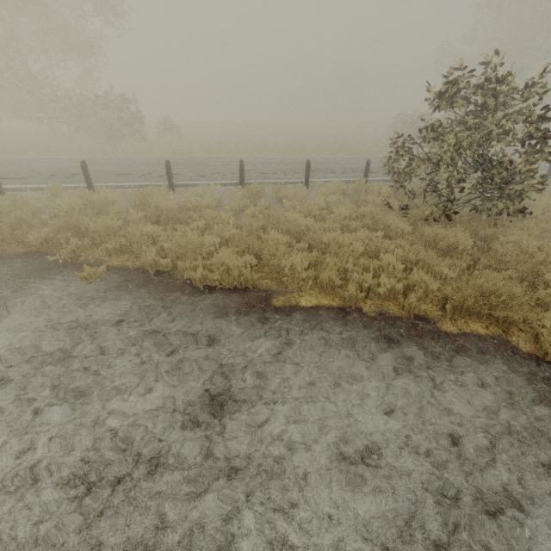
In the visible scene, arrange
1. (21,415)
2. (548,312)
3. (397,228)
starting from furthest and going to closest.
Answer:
1. (397,228)
2. (548,312)
3. (21,415)

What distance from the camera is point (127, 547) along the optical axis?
2.16 m

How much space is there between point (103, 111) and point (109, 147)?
230 cm

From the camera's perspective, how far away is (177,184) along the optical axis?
10.5 meters

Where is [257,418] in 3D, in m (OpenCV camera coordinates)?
(-0.20, 1.59, 3.05)

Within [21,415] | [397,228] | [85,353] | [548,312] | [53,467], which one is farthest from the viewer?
[397,228]

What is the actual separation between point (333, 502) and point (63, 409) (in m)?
3.01

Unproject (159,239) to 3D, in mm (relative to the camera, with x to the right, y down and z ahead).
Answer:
(-2619, -808, 6230)

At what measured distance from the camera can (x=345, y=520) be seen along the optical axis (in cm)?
233

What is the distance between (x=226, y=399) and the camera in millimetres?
3238

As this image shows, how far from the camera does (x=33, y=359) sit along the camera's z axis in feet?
12.0

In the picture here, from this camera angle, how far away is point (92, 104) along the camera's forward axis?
68.0 ft

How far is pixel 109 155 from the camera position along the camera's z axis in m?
16.6

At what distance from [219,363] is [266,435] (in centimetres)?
112

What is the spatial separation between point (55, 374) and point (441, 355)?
5113 millimetres

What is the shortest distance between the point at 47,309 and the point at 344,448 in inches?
192

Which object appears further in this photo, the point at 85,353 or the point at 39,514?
the point at 85,353

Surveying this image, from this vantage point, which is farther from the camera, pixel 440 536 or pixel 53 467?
pixel 53 467

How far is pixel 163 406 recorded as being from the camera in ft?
10.3

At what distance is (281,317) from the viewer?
4.45 metres

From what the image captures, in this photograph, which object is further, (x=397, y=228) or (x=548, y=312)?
(x=397, y=228)
